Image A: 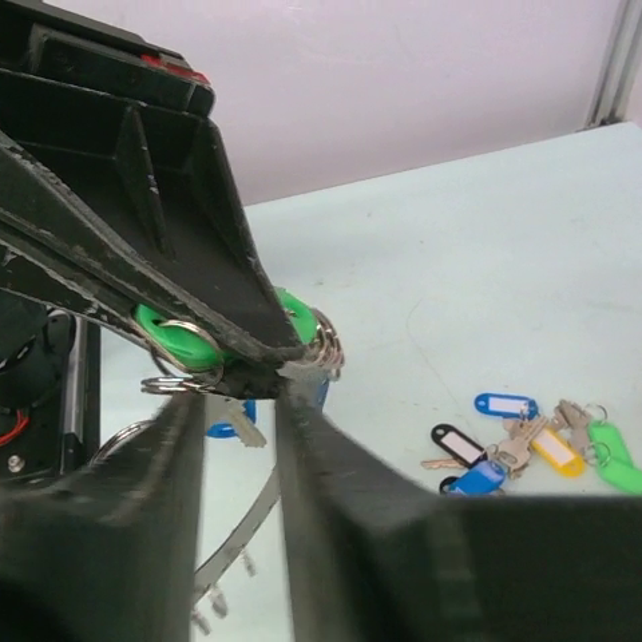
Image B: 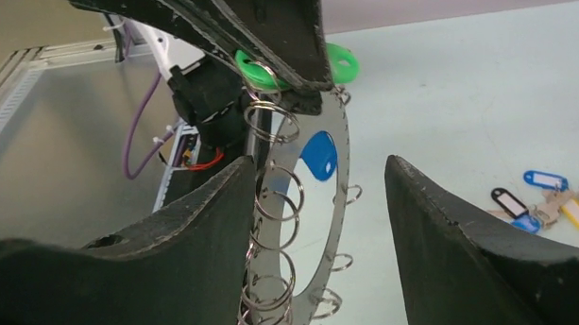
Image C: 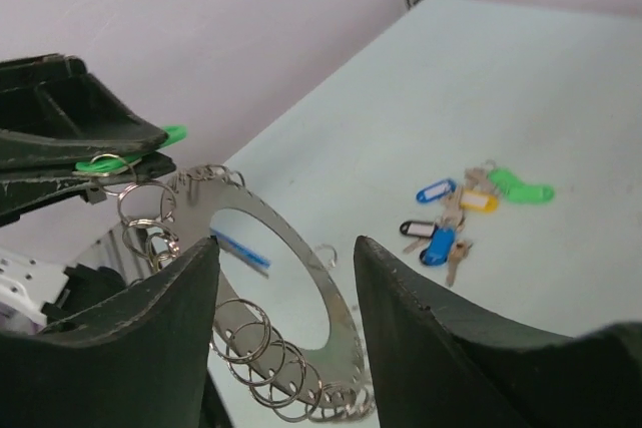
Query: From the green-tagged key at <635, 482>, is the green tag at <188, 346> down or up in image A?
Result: up
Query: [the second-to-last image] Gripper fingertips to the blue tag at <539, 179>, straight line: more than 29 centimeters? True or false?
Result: true
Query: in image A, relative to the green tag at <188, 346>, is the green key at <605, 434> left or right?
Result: right
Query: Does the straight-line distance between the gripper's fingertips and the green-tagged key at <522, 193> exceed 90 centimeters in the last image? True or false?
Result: false
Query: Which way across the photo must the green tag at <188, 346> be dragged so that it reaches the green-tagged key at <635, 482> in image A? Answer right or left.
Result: right
